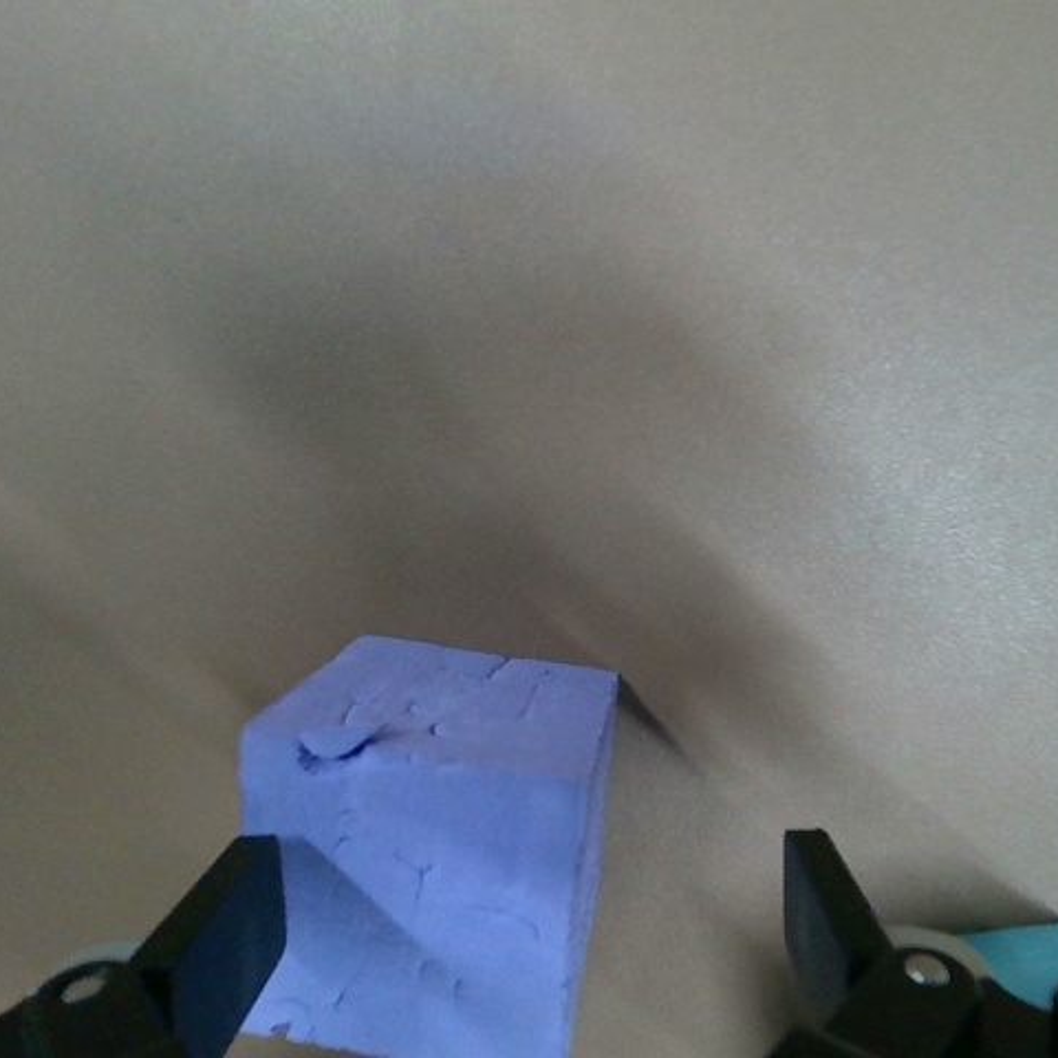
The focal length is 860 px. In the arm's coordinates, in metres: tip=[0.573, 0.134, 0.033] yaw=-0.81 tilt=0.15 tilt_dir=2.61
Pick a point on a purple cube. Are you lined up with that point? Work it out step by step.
Purple cube: pixel (435, 851)
Going straight down, the gripper lands at: (535, 842)
Offset right in the picture: about -0.010 m
Offset up in the picture: about 0.012 m
Picture right, in the arm's axes = (cos(yaw), sin(yaw)) = (cos(-0.81), sin(-0.81)) = (0.689, -0.724)
Picture up, in the arm's axes = (-sin(yaw), cos(yaw)) = (0.724, 0.689)
Move = offset right * picture right + offset up * picture up = -0.010 * (0.689, -0.724) + 0.012 * (0.724, 0.689) = (0.002, 0.016) m
Target = tip + move = (0.573, 0.134) + (0.002, 0.016) = (0.575, 0.150) m
Length of the move = sqrt(0.002^2 + 0.016^2) = 0.016 m
Lined up (within 0.02 m)? 0.016 < 0.02, so yes
